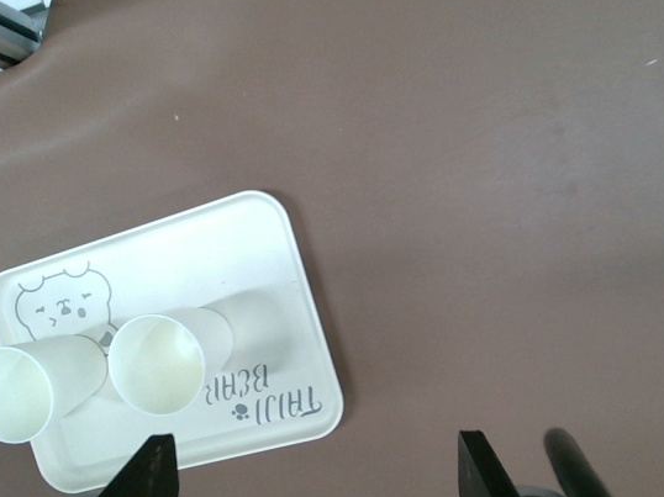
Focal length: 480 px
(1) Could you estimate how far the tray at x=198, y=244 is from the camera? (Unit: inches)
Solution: Approximately 16.7 in.
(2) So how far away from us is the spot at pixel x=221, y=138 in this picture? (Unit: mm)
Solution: Looks like 417 mm.
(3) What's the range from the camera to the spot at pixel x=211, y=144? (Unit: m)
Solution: Its depth is about 0.419 m.
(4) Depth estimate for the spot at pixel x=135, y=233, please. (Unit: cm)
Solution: Estimated at 43.0 cm.
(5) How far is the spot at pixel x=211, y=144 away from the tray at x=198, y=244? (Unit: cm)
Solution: That's roughly 8.7 cm.
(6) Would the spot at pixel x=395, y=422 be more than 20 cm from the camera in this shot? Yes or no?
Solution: yes
